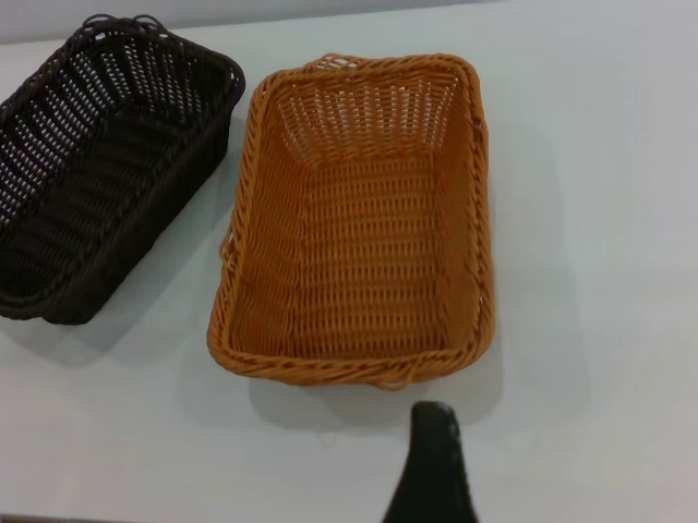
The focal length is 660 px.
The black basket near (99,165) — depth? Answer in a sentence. It's 67.2 cm away.
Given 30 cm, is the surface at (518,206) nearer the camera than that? no
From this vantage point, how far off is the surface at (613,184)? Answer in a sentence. The surface at (613,184) sits about 56.0 cm away.
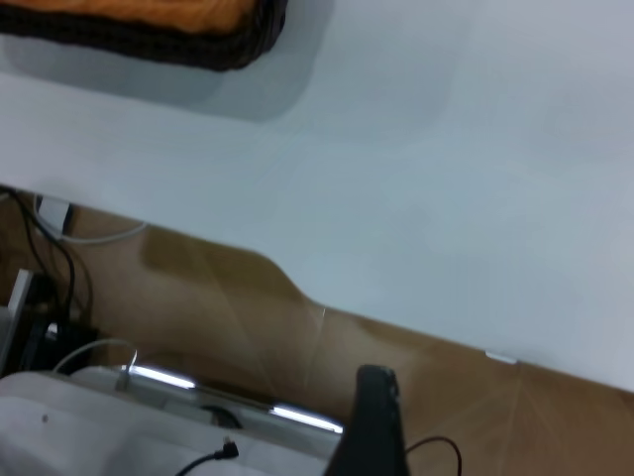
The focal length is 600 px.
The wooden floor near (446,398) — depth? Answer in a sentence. It's 108.9 cm away.
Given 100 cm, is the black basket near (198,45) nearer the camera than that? yes
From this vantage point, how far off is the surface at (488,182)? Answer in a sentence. The surface at (488,182) sits about 42.8 cm away.
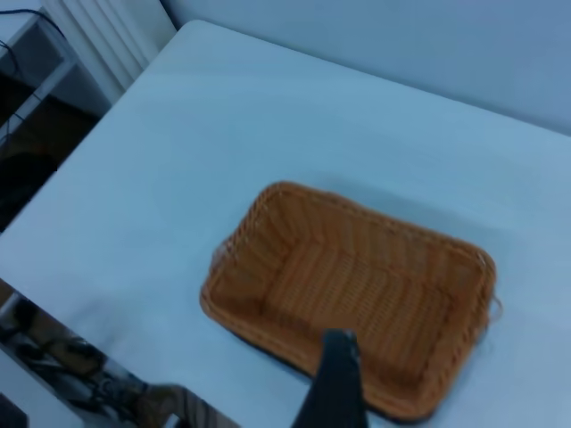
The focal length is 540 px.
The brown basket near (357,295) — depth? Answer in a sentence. It's 71.8 cm away.
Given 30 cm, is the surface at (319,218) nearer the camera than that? no
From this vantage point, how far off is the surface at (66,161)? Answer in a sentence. The surface at (66,161) sits about 96.1 cm away.
